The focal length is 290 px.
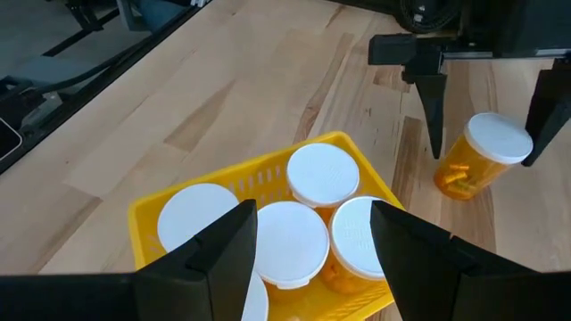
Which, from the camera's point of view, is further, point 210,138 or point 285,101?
point 285,101

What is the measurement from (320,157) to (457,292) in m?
0.131

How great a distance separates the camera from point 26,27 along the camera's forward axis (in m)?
1.891

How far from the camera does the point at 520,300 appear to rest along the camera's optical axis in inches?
1.79

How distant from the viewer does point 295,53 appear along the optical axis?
37.2 cm

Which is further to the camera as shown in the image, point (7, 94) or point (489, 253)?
point (7, 94)

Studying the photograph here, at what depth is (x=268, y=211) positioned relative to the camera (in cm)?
16.1

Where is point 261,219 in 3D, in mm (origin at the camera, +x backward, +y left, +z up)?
(-158, 16, -32)

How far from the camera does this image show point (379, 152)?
28.0 centimetres

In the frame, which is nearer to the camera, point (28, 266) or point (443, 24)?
point (28, 266)

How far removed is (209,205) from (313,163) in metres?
0.067

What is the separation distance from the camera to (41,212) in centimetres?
22.4

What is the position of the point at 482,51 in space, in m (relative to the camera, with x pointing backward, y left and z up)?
(-0.205, -0.136, 0.078)

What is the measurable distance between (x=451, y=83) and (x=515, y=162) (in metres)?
0.180

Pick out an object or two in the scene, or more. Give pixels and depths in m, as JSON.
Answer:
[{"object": "white cap", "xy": [501, 137], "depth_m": 0.210}, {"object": "basket", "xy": [146, 214], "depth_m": 0.171}]

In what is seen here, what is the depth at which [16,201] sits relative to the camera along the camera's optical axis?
22.9 centimetres

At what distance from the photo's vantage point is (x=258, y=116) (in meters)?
0.300

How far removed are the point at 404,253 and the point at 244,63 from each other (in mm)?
320
